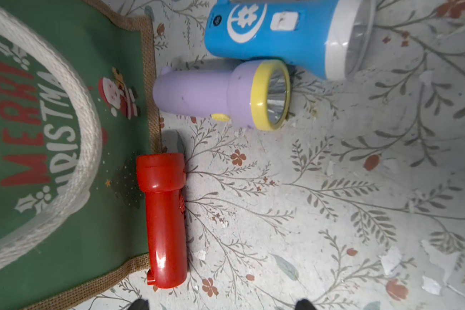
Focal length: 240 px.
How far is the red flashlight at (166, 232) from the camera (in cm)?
20.8
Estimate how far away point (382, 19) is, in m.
0.158
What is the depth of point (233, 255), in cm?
22.3
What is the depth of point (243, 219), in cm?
21.7
